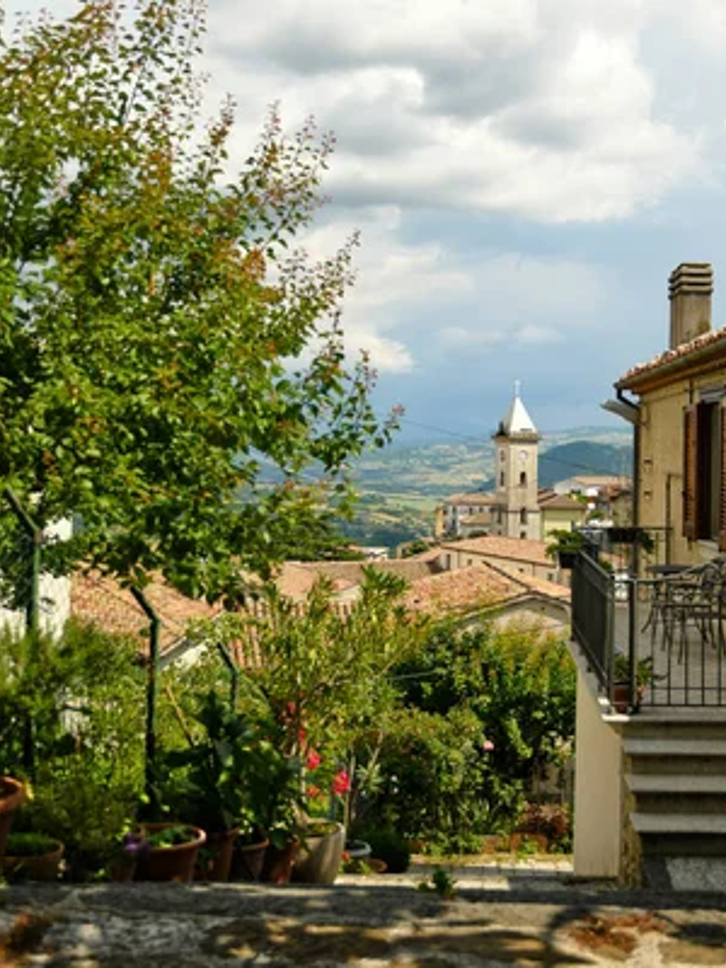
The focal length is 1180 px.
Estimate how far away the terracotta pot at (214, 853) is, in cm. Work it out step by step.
Edges: (221, 831), (212, 882)
Real size ≈ 23.9 cm
Size in pixels = √((221 - 212)² + (882 - 831)²) = 52 px
Distance = focal length × real size / size in pixels = 1180 × 23.9 / 52 = 542.3 cm
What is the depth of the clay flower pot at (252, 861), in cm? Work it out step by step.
Edges: (250, 842), (250, 882)
Real size ≈ 19.3 cm
Size in pixels = 882 - 842 = 40 px
Distance = focal length × real size / size in pixels = 1180 × 19.3 / 40 = 569.4 cm
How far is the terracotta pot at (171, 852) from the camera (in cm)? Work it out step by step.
Edges: (140, 844), (205, 844)
Real size ≈ 26.4 cm
Size in pixels = 205 - 140 = 65 px
Distance = focal length × real size / size in pixels = 1180 × 26.4 / 65 = 479.3 cm
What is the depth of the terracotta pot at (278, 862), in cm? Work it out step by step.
Edges: (285, 839), (276, 884)
Real size ≈ 23.9 cm
Size in pixels = √((285 - 276)² + (884 - 839)²) = 46 px
Distance = focal length × real size / size in pixels = 1180 × 23.9 / 46 = 613.1 cm
